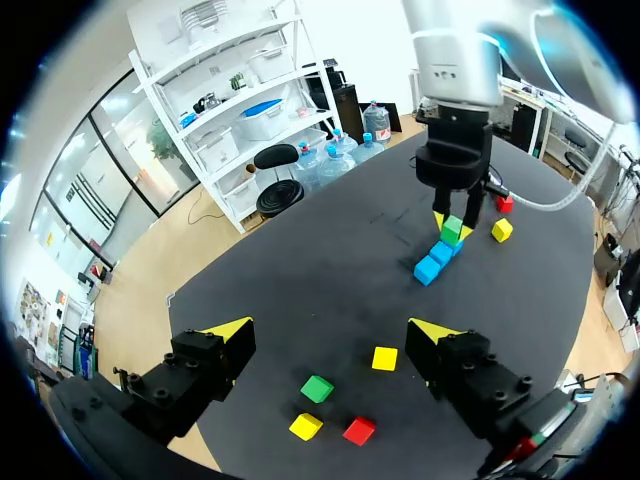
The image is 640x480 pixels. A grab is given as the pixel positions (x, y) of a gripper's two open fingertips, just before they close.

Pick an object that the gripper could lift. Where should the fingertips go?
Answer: [[367, 358], [402, 361]]

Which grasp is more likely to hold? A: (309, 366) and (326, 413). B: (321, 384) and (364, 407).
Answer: A

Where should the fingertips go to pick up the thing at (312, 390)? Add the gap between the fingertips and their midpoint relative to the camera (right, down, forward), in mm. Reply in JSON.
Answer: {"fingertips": [[306, 378], [334, 399]], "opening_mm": 53, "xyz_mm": [-14, 205, 247]}

